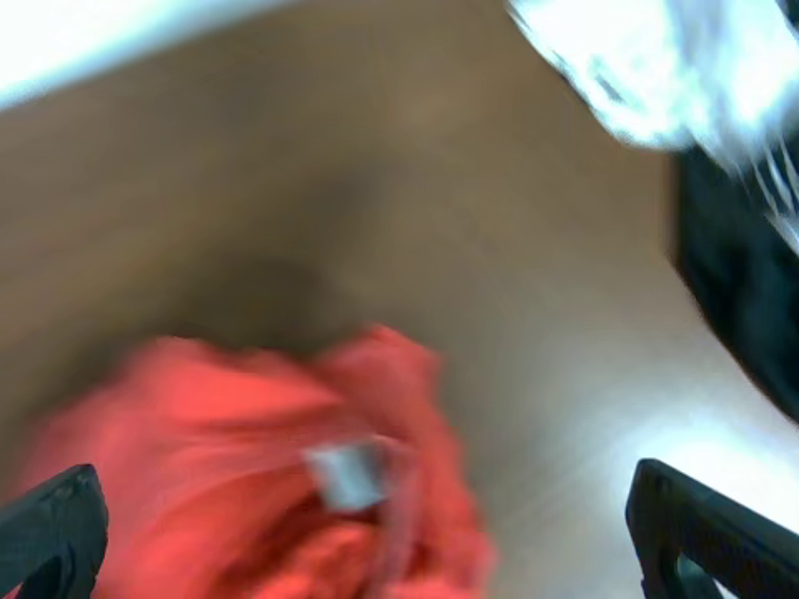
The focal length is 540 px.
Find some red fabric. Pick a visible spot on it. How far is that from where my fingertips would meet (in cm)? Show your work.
Where the fingertips would meet: pixel (366, 491), depth: about 9.5 cm
Red fabric: pixel (193, 433), depth: about 26.5 cm
Forward = object depth - fingertip depth = 26.5 - 9.5 = 17.0 cm
Right of the fingertips: about -8.6 cm
Down from the fingertips: about 3.2 cm
Straight-line distance = sqrt(forward^2 + right^2 + down^2) = sqrt(17.0^2 + (-8.6)^2 + 3.2^2) = 19.3 cm
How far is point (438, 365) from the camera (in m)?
0.363
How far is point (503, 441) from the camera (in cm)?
35.8
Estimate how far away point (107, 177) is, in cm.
35.7
